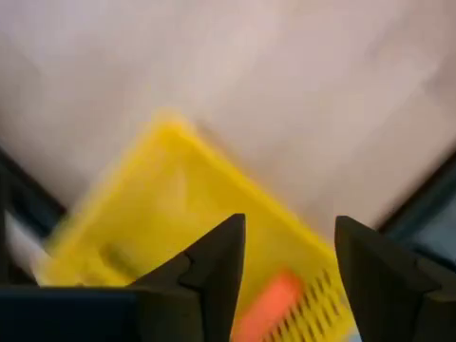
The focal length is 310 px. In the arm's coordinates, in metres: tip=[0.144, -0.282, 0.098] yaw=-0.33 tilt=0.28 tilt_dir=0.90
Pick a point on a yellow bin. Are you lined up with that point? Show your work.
Yellow bin: pixel (174, 190)
Going straight down, the gripper lands at: (268, 199)
Offset right in the image ≈ -0.060 m
Offset up in the image ≈ 0.000 m
Image right, in the arm's axes = (cos(yaw), sin(yaw)) = (cos(-0.33), sin(-0.33)) = (0.946, -0.324)
Image up, in the arm's axes = (-sin(yaw), cos(yaw)) = (0.324, 0.946)
Move = offset right × image right + offset up × image up = -0.060 × (0.946, -0.324) + 0.000 × (0.324, 0.946) = (-0.057, 0.019) m
New position = tip + move = (0.144, -0.282) + (-0.057, 0.019) = (0.087, -0.263) m
Length of the move = √((-0.057)² + 0.019²) = 0.060 m
Lined up (within 0.02 m)? 0.060 ≥ 0.02, so no
